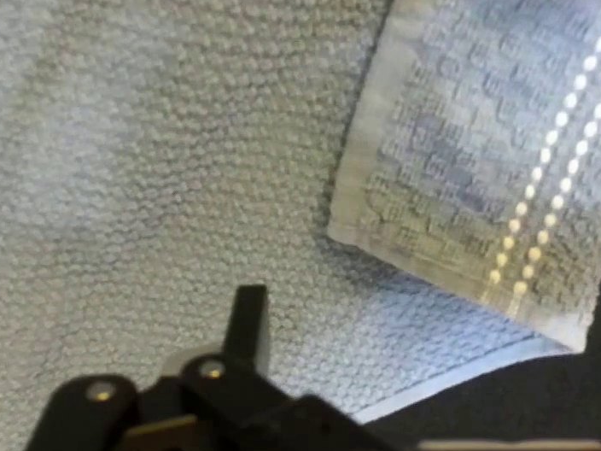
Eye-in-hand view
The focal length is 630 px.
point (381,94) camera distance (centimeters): 18.4
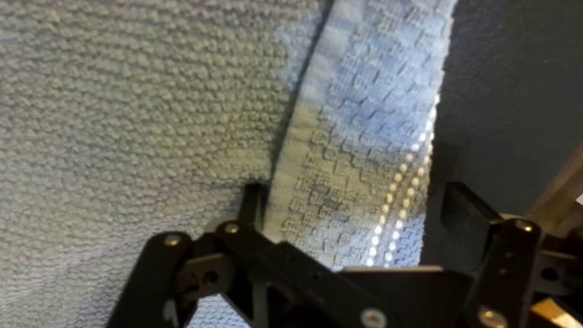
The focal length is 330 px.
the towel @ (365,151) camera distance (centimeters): 14.9
